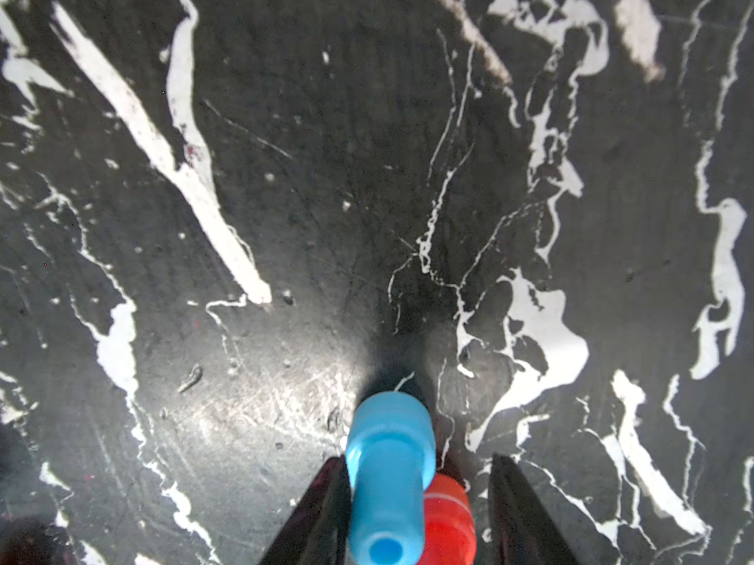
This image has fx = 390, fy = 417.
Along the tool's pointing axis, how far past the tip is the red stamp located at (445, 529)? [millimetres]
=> 6 mm
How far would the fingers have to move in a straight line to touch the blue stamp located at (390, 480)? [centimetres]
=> 0.8 cm
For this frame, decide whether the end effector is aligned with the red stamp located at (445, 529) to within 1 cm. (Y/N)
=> N
